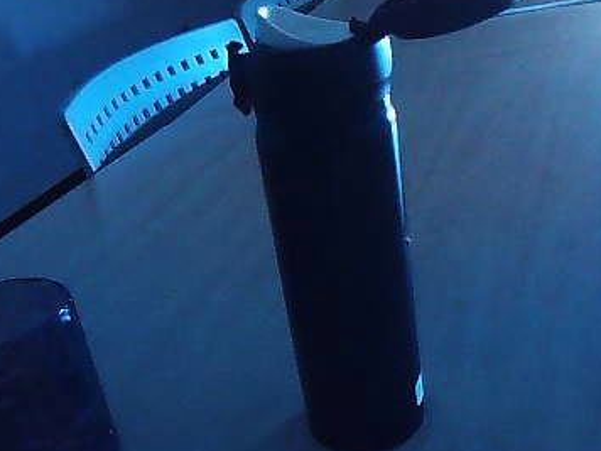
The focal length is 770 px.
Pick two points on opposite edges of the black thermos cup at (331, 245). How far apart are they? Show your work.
True size ≈ 6.0 cm
Endpoints: (277, 251), (406, 239)
Size in the image = sqrt((406 - 277)^2 + (251 - 239)^2) = 130 px
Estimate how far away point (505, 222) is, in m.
0.611
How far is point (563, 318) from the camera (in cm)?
48.1
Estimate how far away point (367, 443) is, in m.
0.397
